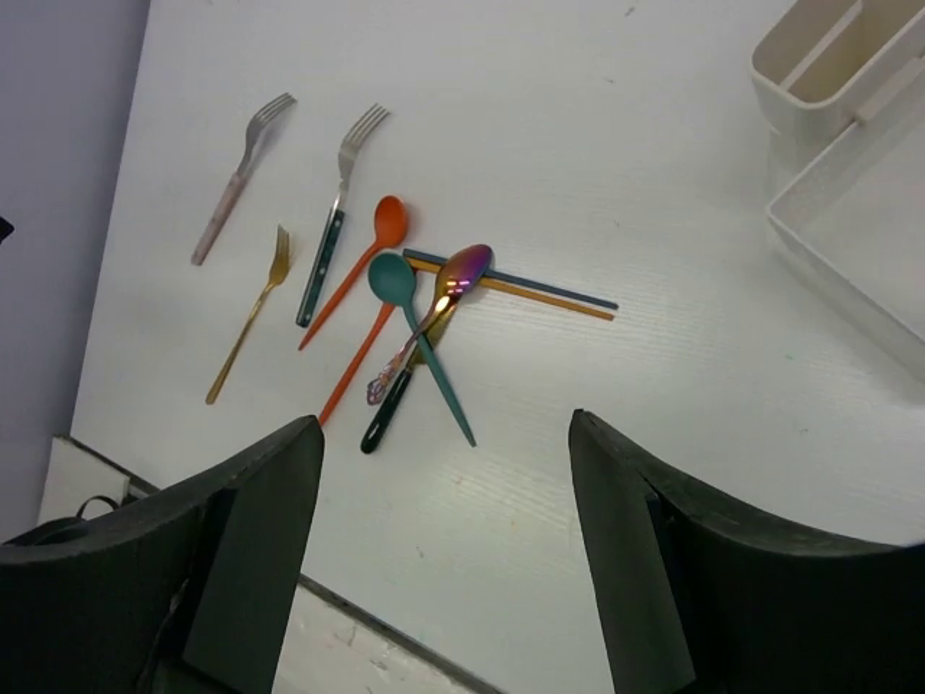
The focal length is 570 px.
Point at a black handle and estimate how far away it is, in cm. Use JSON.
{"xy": [373, 434], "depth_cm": 48.1}
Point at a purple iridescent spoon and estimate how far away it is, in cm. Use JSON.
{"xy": [467, 266], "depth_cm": 44.1}
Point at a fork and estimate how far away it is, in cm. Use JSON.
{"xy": [265, 116], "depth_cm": 58.8}
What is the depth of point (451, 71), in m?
0.479
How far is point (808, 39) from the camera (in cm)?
23.8
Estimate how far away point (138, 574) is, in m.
0.067
